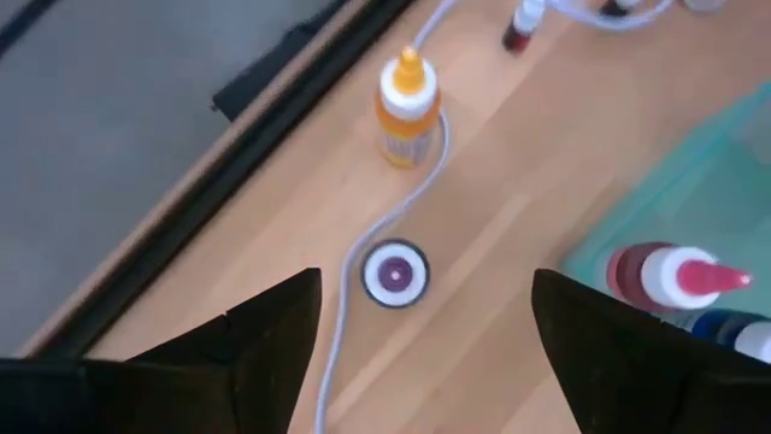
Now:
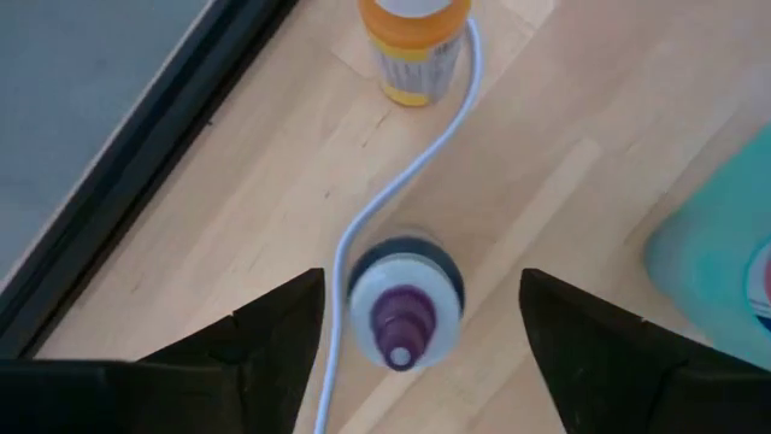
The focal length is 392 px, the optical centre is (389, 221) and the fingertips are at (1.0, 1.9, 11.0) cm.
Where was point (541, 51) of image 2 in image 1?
[489, 134]
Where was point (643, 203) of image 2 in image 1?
[557, 235]
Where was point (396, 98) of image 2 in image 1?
[393, 160]
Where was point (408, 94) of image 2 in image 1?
[401, 158]
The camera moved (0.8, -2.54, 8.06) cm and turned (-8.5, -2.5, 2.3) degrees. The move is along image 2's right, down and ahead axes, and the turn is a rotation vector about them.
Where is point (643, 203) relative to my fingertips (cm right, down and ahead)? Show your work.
Match in image 1: (557, 235)
Lens distortion: small
Corrected for the turn = (557, 235) rotated by (8.5, 2.5, -2.3) degrees = (578, 169)
Shift in x = 578 - 643 = -65 px
Pixels from centre = 578 - 389 = 189 px
Depth = (focal length · move right - pixels from centre · move ahead) / shift = (392 · 0.8 - 189 · 8.06) / (-65) = (313.6 - 1523.34) / (-65) = -1209.74 / (-65) = 18.6 cm
Right of the camera ≈ 12.2 cm
Down from the camera ≈ -0.9 cm
Offset = (right, down, depth) - fingertips = (12.2, -0.9, 18.6) - (1.0, 1.9, 11.0) = (11.2, -2.8, 7.6) cm
If I closed now, would that point be between the fingertips? no
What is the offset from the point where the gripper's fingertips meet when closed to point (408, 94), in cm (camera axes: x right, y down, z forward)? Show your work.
Match in image 1: (401, 158)
Lens distortion: small
Corrected for the turn = (401, 158) rotated by (8.5, 2.5, -2.3) degrees = (415, 95)
Shift in x = 415 - 408 = 7 px, too small to triangulate
Depth ≈ 16.3 cm
Right of the camera = (x - centre x) · depth / focal length = (408 - 389) · 16.3 / 392 = 0.8 cm
Down from the camera = (y - centre y) · depth / focal length = (94 - 221) · 16.3 / 392 = -5.3 cm
Offset = (right, down, depth) - fingertips = (0.8, -5.3, 16.3) - (1.0, 1.9, 11.0) = (-0.2, -7.2, 5.3) cm
If I closed now, would that point be between the fingertips? no
